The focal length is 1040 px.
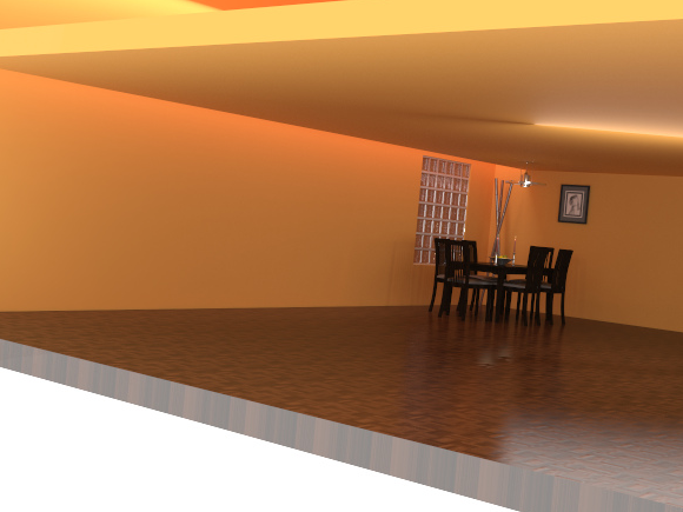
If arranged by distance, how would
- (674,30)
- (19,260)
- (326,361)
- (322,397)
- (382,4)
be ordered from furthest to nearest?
(19,260) > (326,361) > (322,397) > (382,4) > (674,30)

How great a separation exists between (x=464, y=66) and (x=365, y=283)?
6.14 m

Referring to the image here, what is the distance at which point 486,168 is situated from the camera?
13.1 meters

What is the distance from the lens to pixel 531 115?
7160mm

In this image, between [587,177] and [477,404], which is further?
[587,177]

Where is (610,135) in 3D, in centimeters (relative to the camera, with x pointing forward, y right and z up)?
(806, 204, 91)

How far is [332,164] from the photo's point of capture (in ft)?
34.8

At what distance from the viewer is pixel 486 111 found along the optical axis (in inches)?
279

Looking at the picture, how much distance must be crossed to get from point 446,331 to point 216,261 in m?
2.15

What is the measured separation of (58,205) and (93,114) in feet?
2.57

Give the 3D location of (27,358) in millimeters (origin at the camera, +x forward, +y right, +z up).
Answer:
(6018, -1834, -600)

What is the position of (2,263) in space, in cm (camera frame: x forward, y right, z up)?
(756, -250, -5)

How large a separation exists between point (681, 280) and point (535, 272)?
2.06 m

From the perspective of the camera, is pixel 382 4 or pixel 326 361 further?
pixel 326 361

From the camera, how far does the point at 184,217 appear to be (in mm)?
9000

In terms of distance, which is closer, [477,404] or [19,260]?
[477,404]

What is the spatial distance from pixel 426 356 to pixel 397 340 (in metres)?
0.82

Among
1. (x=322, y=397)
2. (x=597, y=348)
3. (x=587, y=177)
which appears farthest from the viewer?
(x=587, y=177)

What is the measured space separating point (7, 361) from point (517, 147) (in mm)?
5419

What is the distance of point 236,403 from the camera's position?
502 cm

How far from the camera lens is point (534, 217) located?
12.9m

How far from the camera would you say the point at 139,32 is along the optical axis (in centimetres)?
551

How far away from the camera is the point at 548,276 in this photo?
11.6m
